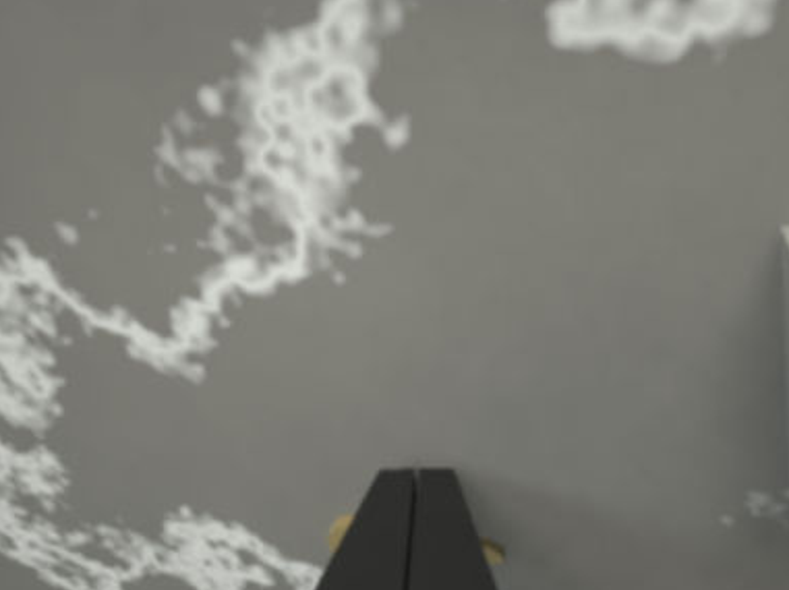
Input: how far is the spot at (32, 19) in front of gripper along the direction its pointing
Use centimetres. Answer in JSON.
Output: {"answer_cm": 1.1}
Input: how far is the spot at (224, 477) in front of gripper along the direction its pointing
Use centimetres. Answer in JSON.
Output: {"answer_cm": 1.3}
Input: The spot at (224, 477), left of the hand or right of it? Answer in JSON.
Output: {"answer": "left"}
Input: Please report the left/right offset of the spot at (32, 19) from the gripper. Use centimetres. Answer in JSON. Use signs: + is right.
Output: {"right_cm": -5.5}
